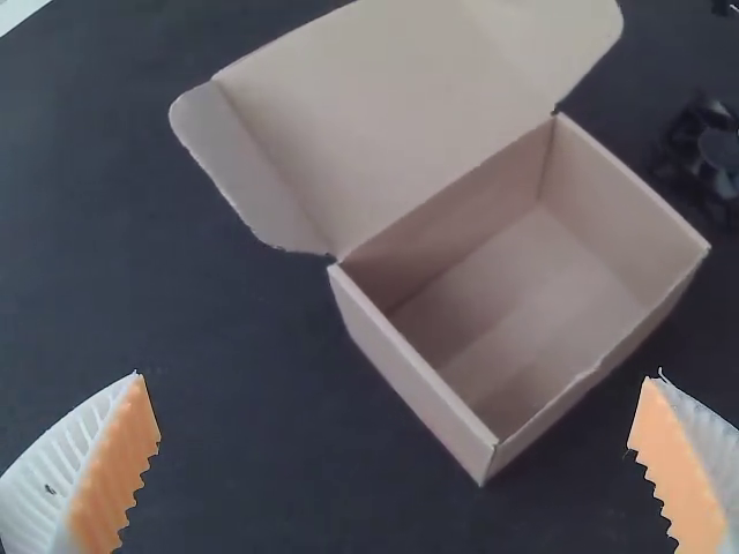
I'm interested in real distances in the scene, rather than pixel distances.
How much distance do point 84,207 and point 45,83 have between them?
8.76 inches

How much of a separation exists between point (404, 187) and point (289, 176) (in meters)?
0.06

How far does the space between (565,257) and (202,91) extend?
0.847 feet

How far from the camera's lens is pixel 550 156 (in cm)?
40.1

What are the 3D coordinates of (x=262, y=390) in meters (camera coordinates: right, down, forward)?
(-0.085, 0.064, 0.389)

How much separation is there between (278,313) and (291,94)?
0.488ft

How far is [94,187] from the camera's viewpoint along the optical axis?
18.91 inches

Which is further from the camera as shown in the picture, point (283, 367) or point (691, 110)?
point (691, 110)

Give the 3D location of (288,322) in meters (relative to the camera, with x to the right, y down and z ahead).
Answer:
(-0.072, 0.022, 0.411)

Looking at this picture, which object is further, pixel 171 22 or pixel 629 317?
pixel 171 22

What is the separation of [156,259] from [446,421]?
253mm

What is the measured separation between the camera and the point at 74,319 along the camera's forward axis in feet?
1.38

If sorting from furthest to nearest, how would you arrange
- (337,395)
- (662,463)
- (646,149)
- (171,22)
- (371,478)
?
(171,22)
(646,149)
(337,395)
(371,478)
(662,463)

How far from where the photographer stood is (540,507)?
345 mm

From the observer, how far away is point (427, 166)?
34.4cm

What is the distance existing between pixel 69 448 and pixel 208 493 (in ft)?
0.93

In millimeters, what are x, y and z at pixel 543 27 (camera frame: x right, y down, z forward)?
(86, -155, 341)

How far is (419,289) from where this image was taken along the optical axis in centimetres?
41.0

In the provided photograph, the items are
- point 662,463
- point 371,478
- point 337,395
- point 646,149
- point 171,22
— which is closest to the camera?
point 662,463

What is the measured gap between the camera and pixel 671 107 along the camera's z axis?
0.49 m

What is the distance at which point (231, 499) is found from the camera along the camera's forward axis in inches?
13.99

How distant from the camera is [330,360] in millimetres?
397

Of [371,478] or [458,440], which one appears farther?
[371,478]
